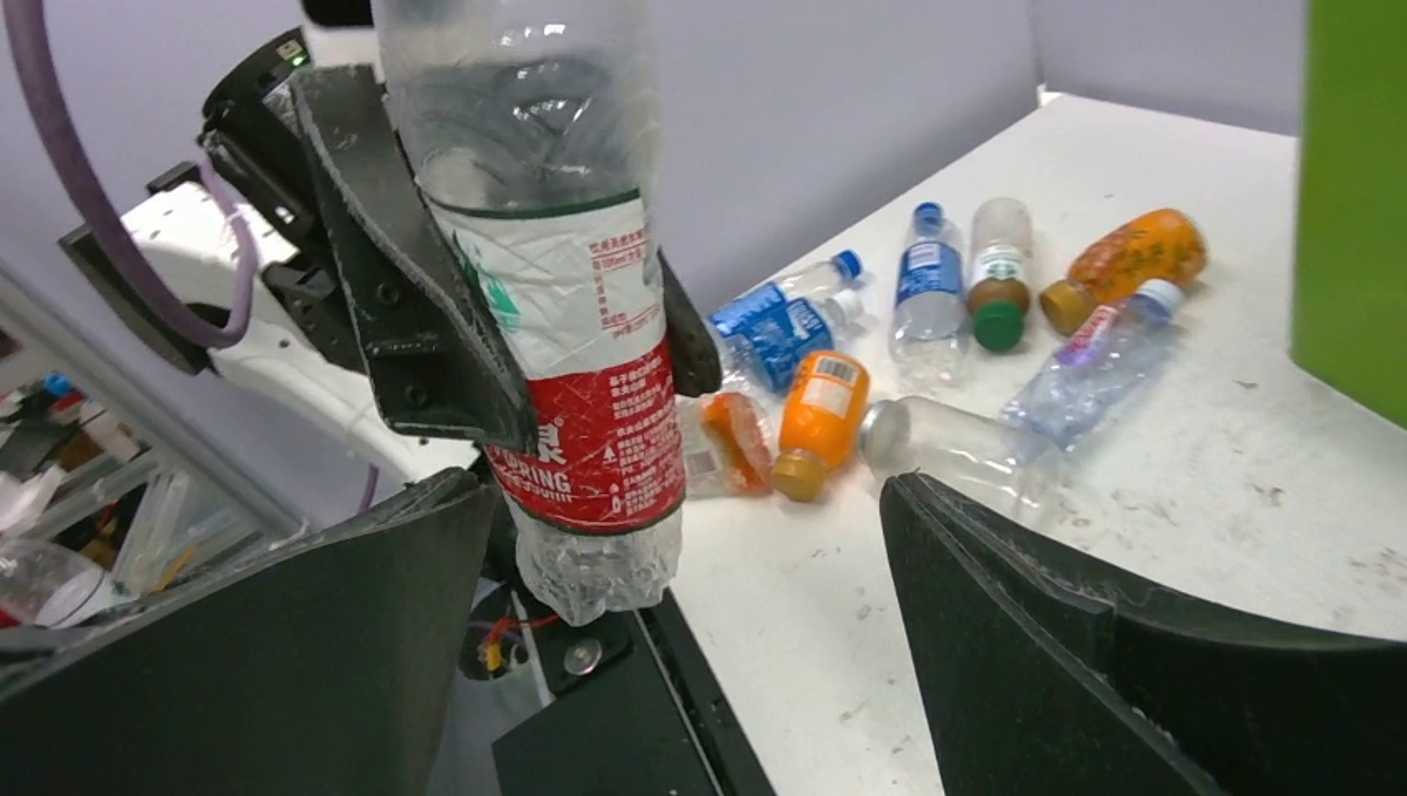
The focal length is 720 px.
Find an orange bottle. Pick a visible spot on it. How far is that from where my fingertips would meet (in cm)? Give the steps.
Where the fingertips would meet: pixel (683, 485), depth: about 14.9 cm
Orange bottle: pixel (828, 398), depth: about 56.6 cm
Ahead = object depth - fingertip depth = 56.6 - 14.9 = 41.7 cm
Right of the fingertips: about 10.5 cm
Down from the fingertips: about -1.7 cm
Total distance = sqrt(ahead^2 + right^2 + down^2) = sqrt(41.7^2 + 10.5^2 + (-1.7)^2) = 43.0 cm
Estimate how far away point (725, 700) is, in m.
0.48
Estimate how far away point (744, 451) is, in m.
0.57
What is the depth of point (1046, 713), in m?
0.08
